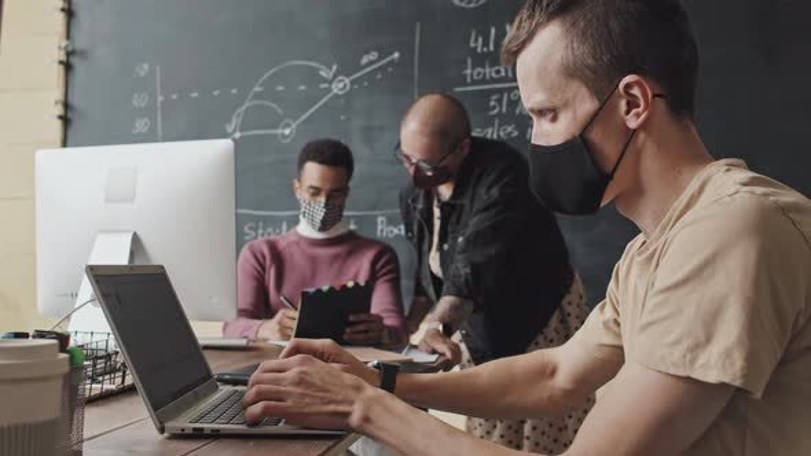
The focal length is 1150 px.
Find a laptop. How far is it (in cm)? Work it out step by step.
Position in the image: (171, 356)
Endpoints: (94, 265), (234, 433)
Apparent span = sqrt((234 - 94)**2 + (433 - 265)**2) = 219 px
Real span ~ 26.8 cm
Depth = focal length * real span / apparent span = 1150 * 26.8 / 219 = 140.7 cm
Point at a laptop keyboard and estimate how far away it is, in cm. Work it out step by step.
Position in the image: (228, 411)
Endpoints: (193, 418), (281, 419)
Apparent span = sqrt((281 - 193)**2 + (419 - 418)**2) = 88 px
Real span ~ 10.7 cm
Depth = focal length * real span / apparent span = 1150 * 10.7 / 88 = 139.8 cm
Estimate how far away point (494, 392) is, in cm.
154.8
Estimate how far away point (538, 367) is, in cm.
156.1
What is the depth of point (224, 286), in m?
1.796
